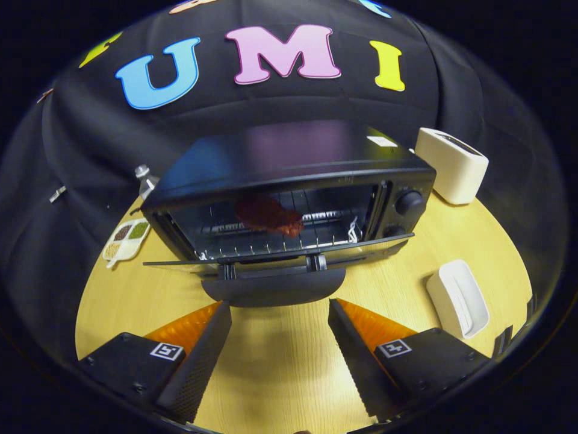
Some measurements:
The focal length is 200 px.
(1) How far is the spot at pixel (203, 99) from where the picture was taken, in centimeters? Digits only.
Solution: 50.2
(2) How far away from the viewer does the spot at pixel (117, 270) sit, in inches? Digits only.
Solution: 12.3
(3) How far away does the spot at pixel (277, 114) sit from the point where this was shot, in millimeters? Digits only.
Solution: 586
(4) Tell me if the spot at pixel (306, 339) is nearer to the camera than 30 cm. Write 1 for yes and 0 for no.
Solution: 1
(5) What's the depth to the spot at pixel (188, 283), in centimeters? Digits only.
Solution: 28.8
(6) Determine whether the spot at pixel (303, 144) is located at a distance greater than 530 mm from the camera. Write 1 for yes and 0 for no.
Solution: 0
